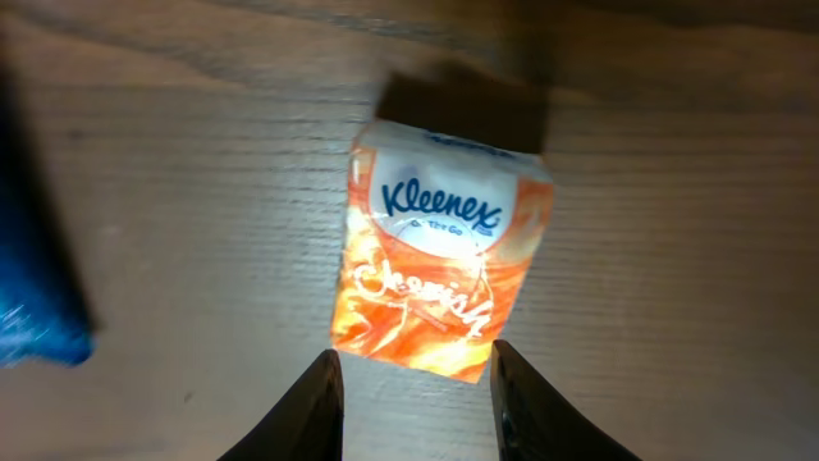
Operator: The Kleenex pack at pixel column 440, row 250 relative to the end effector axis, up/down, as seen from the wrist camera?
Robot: up 20 mm
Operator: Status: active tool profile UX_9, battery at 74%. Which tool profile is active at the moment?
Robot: The active tool profile is UX_9.
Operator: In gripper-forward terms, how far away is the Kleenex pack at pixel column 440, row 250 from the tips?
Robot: 26 mm
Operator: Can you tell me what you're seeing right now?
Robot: I see an orange and white Kleenex pack lying on a brown wooden surface, with two dark gripper fingers below it and something blue at the left edge.
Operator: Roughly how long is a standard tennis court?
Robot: A standard tennis court is about 23.8 metres long.
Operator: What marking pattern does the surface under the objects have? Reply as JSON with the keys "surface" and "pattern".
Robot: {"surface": "brown wood", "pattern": "wood grain"}
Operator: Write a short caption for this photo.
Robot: A small orange and white tissue pack sits on a wooden surface in front of a dark gripper.
